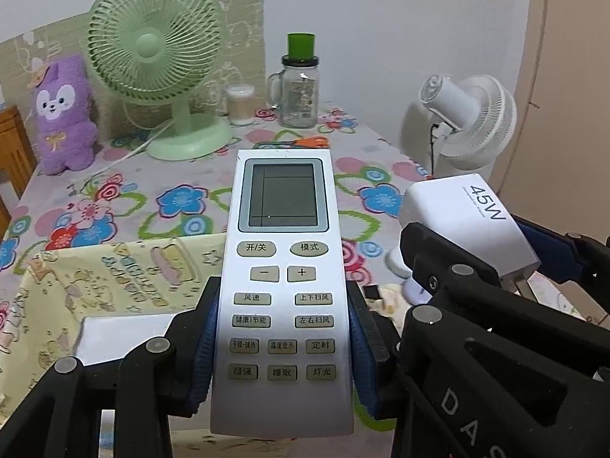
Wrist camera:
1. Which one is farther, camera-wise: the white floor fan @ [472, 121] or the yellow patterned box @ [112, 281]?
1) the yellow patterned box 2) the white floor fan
2
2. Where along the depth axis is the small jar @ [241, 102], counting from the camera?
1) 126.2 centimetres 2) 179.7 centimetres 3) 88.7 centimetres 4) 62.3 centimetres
4
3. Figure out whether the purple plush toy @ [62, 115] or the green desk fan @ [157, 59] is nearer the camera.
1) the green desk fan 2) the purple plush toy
1
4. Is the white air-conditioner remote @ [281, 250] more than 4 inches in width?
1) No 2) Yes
1
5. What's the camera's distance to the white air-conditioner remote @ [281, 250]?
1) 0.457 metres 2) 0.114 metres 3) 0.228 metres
2
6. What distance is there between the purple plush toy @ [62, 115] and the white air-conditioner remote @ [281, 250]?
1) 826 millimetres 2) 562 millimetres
2
